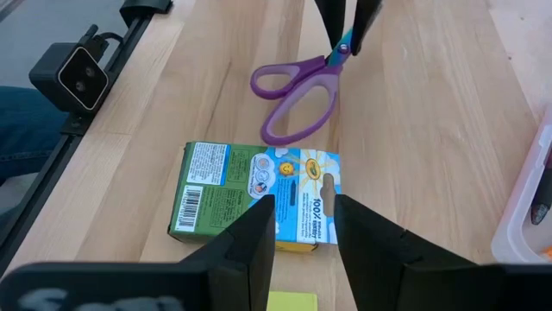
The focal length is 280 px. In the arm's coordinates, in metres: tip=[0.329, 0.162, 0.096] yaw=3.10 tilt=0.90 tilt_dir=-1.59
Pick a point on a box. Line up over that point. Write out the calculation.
Box: at (230, 173)
Where the gripper would land: (296, 260)
Gap right in the picture ≈ -0.046 m
Gap up in the picture ≈ 0.055 m
Picture right, in the arm's axes = (cos(yaw), sin(yaw)) = (cos(3.10), sin(3.10)) = (-0.999, 0.042)
Picture up, in the arm's axes = (-sin(yaw), cos(yaw)) = (-0.042, -0.999)
Move = gap right × picture right + gap up × picture up = -0.046 × (-0.999, 0.042) + 0.055 × (-0.042, -0.999) = (0.044, -0.057) m
Goal = tip + move = (0.329, 0.162) + (0.044, -0.057) = (0.373, 0.105) m
Length of the move = √(0.044² + (-0.057)²) = 0.072 m
Lined up to begin with (within 0.02 m)? 0.072 ≥ 0.02, so no
